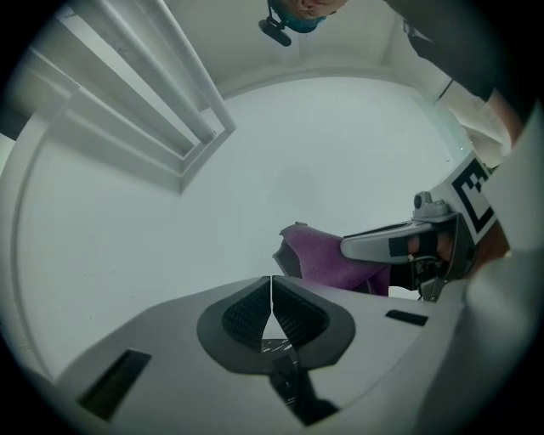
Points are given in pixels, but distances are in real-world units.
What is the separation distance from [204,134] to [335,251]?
43.41 inches

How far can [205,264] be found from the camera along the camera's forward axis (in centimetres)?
71.5

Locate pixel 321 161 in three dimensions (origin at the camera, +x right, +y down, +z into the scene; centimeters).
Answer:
(27.8, -31.4, 66.5)

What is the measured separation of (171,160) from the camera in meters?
0.773

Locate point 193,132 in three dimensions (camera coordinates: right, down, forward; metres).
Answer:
(-0.582, -0.622, 0.754)

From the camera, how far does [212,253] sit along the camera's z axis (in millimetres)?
717

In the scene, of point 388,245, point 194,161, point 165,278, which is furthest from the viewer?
point 194,161

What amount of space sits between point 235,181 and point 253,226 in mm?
302

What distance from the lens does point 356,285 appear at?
0.120 meters

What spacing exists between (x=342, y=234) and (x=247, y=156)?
2.339 feet

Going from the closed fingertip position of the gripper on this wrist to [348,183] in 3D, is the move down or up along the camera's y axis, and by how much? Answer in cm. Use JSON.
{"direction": "up", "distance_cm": 22.9}

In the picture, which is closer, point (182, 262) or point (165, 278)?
point (165, 278)

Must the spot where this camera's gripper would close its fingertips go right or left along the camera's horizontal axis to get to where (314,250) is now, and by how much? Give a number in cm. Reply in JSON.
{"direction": "right", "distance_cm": 4.3}

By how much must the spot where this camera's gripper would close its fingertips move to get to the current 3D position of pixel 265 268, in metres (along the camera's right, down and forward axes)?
(-0.045, 0.224, 0.549)

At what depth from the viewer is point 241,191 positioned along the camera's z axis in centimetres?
73.4

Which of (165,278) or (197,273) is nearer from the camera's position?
(165,278)

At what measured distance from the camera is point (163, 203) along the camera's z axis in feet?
2.238

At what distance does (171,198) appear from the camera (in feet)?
2.467

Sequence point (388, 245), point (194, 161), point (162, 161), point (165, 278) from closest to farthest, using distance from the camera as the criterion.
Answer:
point (388, 245) < point (165, 278) < point (162, 161) < point (194, 161)

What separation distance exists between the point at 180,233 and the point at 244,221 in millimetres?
498

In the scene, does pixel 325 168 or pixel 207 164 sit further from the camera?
pixel 207 164

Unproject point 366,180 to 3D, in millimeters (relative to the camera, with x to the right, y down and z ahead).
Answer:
(518, -198, 600)

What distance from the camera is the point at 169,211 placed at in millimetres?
721

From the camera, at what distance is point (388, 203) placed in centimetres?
56.2

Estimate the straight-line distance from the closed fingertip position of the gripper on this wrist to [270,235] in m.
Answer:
0.565

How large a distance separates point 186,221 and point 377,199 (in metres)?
1.185

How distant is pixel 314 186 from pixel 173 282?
3.362 ft
